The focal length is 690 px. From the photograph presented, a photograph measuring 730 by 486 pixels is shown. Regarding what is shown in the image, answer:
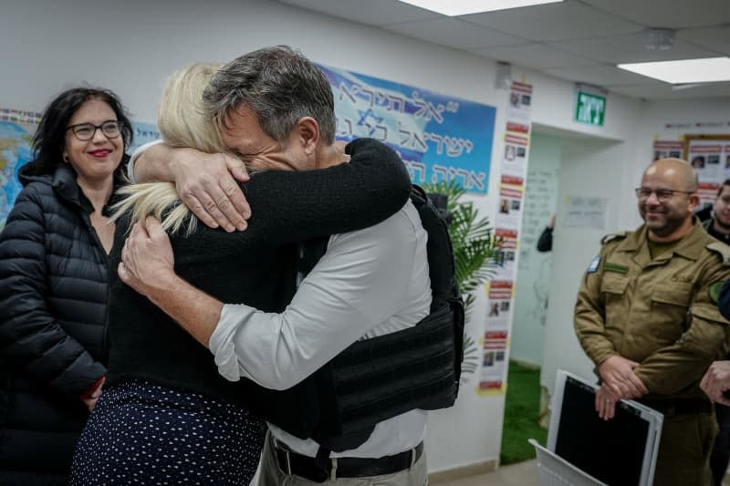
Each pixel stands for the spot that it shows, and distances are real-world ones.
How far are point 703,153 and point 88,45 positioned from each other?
4.40m

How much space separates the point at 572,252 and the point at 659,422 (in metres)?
2.98

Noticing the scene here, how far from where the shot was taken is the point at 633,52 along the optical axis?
3.85 m

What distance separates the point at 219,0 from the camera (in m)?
3.20

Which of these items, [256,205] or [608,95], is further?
[608,95]

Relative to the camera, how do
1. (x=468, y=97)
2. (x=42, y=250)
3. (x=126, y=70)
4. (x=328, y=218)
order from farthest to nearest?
(x=468, y=97), (x=126, y=70), (x=42, y=250), (x=328, y=218)

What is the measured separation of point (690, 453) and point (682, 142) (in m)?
3.10

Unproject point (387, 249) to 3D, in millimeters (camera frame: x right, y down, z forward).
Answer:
(40, 11, 1222)

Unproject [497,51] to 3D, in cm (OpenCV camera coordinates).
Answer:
(78, -113, 407)

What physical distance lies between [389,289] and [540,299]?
6134 millimetres

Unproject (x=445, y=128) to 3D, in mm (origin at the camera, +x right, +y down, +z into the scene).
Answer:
(490, -698, 4184)

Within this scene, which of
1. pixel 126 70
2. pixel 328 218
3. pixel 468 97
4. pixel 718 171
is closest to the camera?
pixel 328 218

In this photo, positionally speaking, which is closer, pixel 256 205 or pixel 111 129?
pixel 256 205

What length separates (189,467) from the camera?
3.84ft

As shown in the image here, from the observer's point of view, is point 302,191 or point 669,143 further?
point 669,143

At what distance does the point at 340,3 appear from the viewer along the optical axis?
130 inches

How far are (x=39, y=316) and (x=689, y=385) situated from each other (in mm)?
2535

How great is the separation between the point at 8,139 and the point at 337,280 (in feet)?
7.09

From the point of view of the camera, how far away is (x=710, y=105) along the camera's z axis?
5.16 metres

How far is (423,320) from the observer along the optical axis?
1.42m

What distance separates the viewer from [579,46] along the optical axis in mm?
3816

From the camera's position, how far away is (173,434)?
1.17 m

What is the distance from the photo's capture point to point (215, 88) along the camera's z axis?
1239mm
